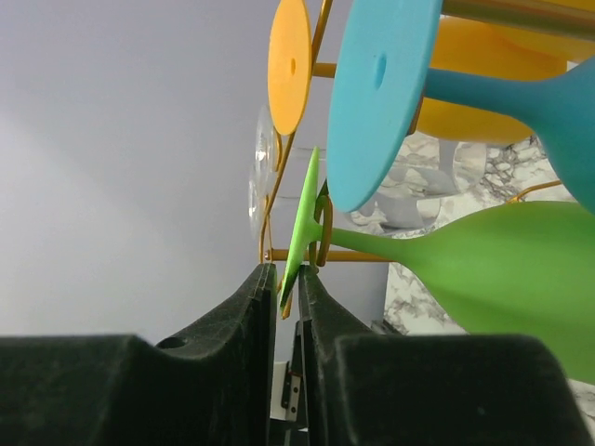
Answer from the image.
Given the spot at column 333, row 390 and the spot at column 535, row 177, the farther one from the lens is the spot at column 535, row 177.
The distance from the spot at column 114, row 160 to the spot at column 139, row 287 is 27 cm.
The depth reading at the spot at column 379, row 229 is 38 cm.
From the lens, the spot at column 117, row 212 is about 74 cm away.
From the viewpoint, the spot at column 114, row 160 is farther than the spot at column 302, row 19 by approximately 55 cm.
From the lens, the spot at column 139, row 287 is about 77 cm away.
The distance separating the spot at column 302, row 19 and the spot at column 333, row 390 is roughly 18 cm.
